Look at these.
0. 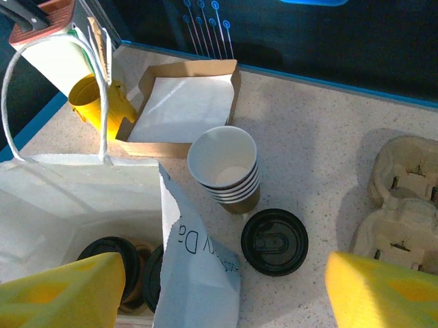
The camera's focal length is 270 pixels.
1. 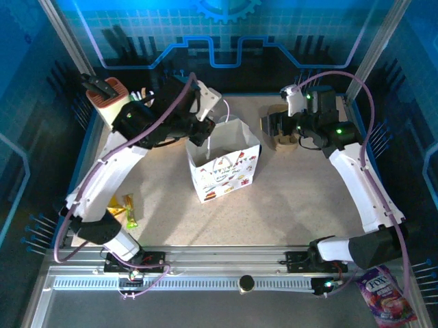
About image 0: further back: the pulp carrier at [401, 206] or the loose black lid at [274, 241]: The loose black lid
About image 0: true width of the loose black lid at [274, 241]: 9 centimetres
